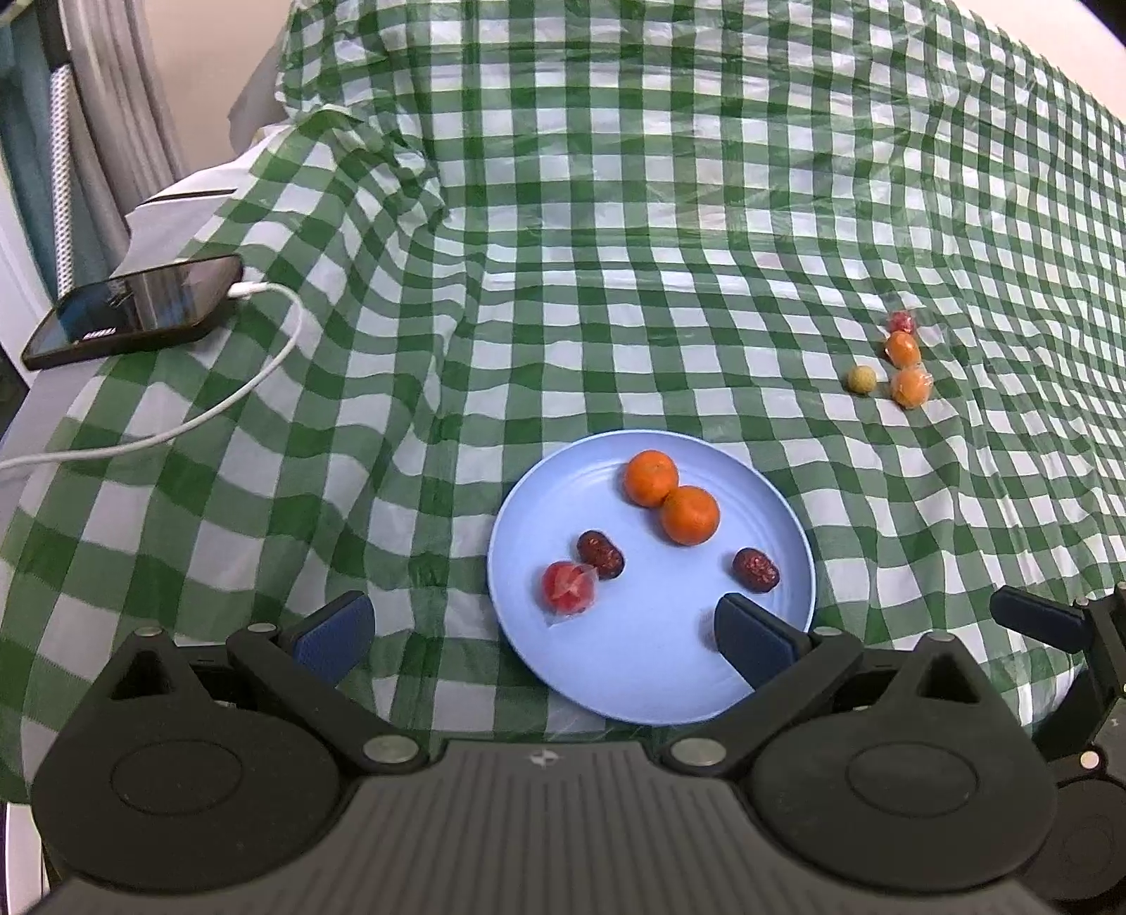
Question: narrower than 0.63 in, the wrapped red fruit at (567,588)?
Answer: No

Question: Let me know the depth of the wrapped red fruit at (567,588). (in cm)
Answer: Approximately 28.3 cm

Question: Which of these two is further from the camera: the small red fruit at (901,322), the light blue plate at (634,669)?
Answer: The small red fruit

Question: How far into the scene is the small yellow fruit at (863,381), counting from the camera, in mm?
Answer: Approximately 413 mm

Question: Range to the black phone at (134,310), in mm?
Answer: Approximately 224 mm

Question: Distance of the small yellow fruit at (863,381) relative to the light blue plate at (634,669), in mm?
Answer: Approximately 338 mm

